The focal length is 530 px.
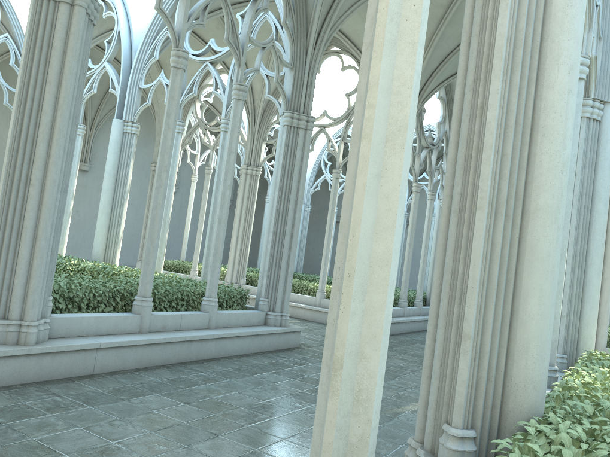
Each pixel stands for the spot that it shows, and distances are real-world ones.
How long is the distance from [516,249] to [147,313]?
512 centimetres

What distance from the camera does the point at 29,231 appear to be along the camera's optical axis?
5.26 metres

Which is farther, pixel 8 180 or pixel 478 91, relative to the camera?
pixel 8 180

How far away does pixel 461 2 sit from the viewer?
11.5 meters

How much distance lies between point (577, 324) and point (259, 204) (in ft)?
78.1

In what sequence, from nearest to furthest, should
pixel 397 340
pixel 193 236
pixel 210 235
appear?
pixel 210 235, pixel 397 340, pixel 193 236

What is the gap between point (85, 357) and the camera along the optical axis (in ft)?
18.8

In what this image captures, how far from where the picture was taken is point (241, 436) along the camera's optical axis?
4.49 metres

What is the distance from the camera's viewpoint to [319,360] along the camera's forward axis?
840 cm

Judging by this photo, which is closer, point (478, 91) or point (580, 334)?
point (478, 91)

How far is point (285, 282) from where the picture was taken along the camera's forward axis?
9.18 m

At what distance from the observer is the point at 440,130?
16.1 m

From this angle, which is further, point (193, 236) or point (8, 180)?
point (193, 236)

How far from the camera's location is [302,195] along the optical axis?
926 centimetres

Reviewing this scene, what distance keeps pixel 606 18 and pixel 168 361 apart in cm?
713

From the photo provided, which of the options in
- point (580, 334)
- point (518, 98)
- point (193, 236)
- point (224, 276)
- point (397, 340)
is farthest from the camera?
point (193, 236)

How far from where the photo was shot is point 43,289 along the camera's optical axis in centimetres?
543

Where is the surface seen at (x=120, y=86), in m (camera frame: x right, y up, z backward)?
(-4.15, 3.19, -11.89)

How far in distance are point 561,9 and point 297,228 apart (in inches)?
261

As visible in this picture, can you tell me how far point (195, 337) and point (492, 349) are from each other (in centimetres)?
503

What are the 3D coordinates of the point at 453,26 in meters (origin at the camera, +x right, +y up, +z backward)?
(3.39, 4.62, -12.14)

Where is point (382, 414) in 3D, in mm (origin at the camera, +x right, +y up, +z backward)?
(844, -2016, -5759)

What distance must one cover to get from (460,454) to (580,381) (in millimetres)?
2002
